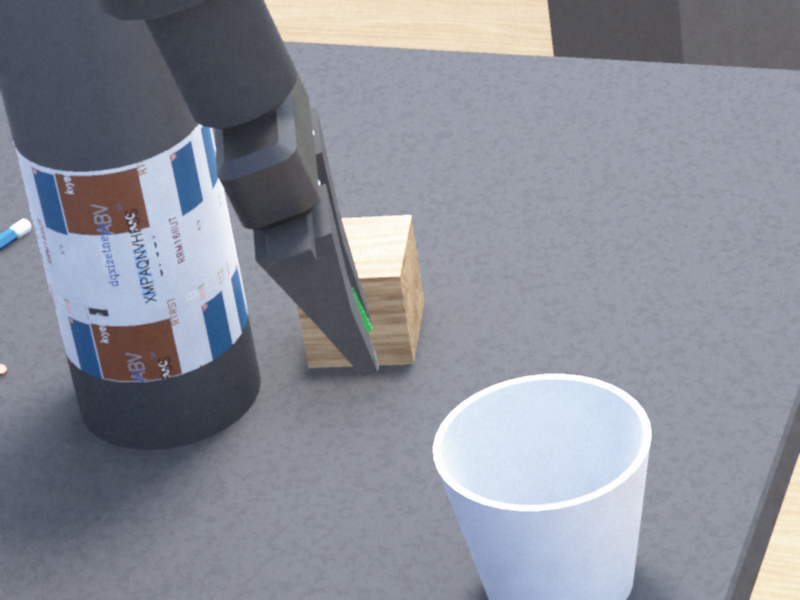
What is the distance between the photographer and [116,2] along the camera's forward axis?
0.910 meters

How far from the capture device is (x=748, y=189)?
4.582 ft

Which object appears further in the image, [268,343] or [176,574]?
[268,343]

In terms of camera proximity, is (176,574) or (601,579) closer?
(601,579)

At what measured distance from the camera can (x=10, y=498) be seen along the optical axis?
1.266 meters

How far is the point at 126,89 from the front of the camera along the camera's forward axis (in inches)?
46.25

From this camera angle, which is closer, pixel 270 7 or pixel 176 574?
pixel 176 574

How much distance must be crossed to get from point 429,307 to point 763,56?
151.6 cm

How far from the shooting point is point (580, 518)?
109.5 centimetres

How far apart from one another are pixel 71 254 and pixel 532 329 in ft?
0.767

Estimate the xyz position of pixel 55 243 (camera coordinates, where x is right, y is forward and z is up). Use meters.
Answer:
(-0.154, 1.229, 0.025)

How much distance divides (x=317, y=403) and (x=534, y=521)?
0.225 metres

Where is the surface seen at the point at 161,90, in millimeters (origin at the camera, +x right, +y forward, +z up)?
(-103, 1186, 91)

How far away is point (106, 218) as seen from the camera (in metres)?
1.208

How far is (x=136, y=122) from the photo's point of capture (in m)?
1.185

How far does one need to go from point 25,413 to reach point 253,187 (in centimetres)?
41.6

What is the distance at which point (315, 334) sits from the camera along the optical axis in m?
1.307
